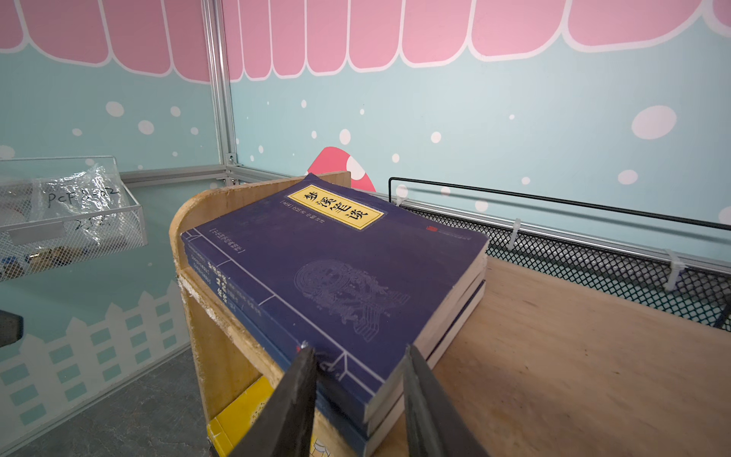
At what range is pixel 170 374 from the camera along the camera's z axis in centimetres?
59.9

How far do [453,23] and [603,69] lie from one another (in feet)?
0.615

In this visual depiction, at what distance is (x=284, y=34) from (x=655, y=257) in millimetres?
664

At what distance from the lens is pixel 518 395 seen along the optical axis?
116 mm

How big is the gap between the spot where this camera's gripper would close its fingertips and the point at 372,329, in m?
0.017

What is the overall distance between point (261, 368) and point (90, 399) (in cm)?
73.9

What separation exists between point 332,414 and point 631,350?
0.552ft

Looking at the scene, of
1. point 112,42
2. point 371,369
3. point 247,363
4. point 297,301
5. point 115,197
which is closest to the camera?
point 371,369

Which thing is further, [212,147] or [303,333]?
[212,147]

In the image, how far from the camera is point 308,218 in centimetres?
19.9

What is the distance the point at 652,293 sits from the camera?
0.265 m

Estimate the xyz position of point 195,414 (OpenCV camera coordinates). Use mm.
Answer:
(-332, 373, 520)

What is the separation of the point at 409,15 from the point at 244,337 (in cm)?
45.2

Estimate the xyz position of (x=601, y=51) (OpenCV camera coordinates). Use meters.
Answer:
(0.265, -0.171, 0.278)

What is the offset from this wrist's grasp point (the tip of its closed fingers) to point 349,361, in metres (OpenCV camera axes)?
(-0.003, 0.000, 0.003)

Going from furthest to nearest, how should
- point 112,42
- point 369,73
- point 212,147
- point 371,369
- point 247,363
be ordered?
point 212,147 → point 112,42 → point 369,73 → point 247,363 → point 371,369

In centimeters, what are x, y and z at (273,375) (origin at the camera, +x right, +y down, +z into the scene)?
(-4.2, 7.2, 12.4)

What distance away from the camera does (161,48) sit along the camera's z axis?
56.6 centimetres

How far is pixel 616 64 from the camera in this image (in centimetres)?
27.3

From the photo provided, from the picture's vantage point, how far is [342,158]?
0.516 metres

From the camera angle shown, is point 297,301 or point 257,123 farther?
point 257,123

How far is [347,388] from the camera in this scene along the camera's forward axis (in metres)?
0.089

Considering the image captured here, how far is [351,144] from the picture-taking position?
1.630 ft

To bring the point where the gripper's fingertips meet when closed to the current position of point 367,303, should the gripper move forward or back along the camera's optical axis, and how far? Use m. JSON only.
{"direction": "forward", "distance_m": 0.027}

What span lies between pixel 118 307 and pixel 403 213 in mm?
746

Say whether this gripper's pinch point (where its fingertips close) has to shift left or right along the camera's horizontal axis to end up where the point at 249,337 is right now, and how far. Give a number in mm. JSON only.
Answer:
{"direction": "left", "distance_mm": 59}

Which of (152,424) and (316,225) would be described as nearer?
(316,225)
